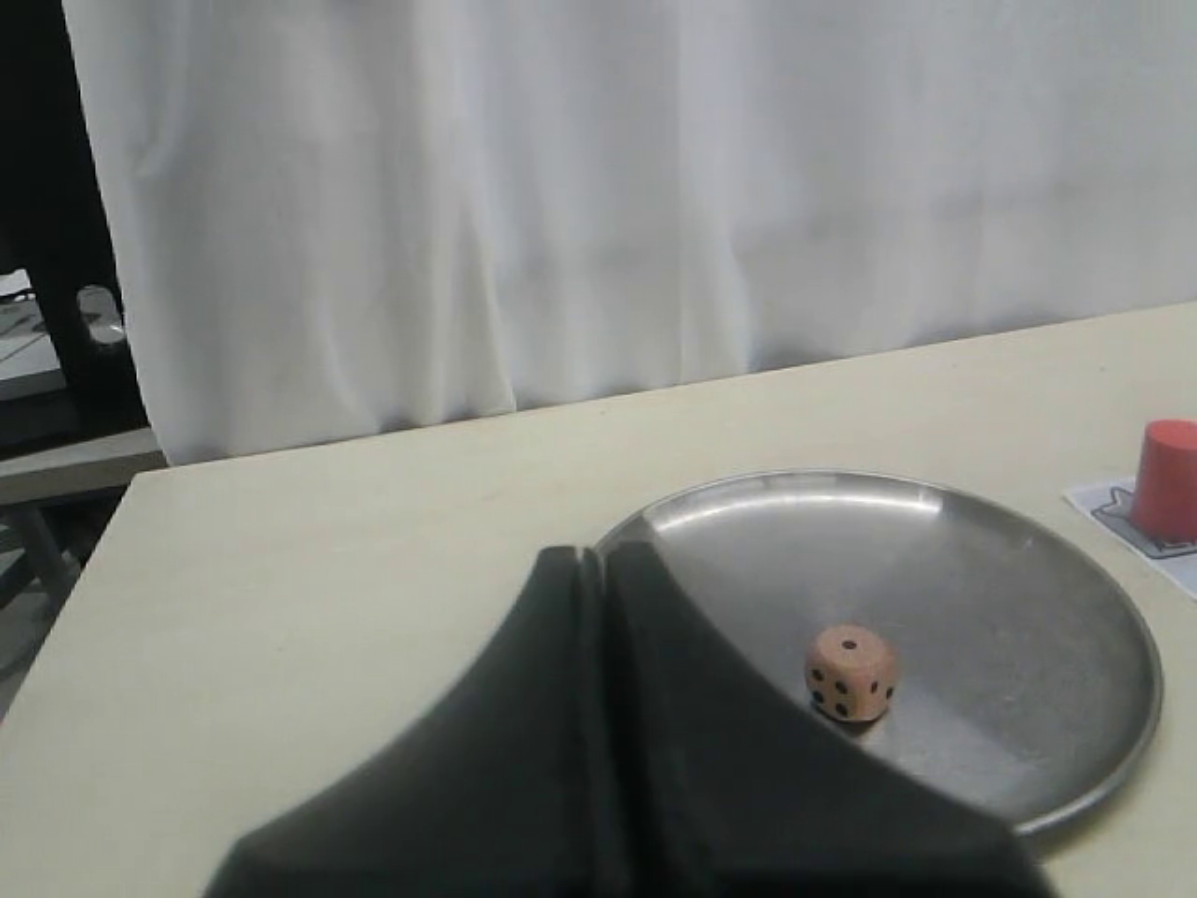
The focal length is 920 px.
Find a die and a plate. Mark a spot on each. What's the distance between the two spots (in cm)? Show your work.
Die: pixel (851, 676), depth ~ 36.3 cm
Plate: pixel (1010, 620), depth ~ 42.2 cm
Offset across the image ~ 8.9 cm
Depth offset = 42.2 - 36.3 = 5.9 cm
Total distance = sqrt(offset across the image**2 + depth offset**2) = sqrt(8.9**2 + 5.9**2) = 10.7 cm
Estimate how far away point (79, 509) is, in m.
0.75
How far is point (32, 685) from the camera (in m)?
0.46
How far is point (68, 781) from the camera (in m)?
0.39
